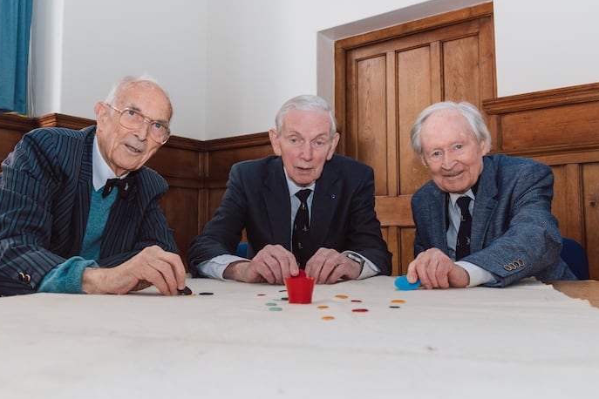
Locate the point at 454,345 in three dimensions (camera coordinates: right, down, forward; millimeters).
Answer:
(212, 200, 761)

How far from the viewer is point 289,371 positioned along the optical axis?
0.61 m

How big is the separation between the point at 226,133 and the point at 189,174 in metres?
0.52

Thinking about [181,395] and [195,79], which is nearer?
[181,395]

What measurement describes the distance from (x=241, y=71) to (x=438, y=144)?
332 cm

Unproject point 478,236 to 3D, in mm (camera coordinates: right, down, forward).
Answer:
(643, 133, 1995)

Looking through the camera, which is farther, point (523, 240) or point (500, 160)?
point (500, 160)

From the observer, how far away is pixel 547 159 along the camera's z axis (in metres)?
3.53

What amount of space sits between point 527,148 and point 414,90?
1.15m

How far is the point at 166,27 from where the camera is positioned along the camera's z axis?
500 centimetres

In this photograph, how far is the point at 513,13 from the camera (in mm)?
3756

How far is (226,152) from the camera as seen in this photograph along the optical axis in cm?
514

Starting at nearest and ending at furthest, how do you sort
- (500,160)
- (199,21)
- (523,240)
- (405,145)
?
(523,240)
(500,160)
(405,145)
(199,21)

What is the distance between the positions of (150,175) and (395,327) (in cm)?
144

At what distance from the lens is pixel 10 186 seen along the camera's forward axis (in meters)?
1.60

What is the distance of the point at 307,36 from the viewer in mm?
4688

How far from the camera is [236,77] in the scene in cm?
513

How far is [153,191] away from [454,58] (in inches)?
120

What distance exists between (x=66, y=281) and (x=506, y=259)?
1219 millimetres

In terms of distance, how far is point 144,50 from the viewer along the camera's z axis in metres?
4.78

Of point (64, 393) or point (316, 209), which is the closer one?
point (64, 393)

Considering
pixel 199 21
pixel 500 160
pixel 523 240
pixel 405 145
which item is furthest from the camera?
pixel 199 21

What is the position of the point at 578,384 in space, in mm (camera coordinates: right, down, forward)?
(288, 191, 578)
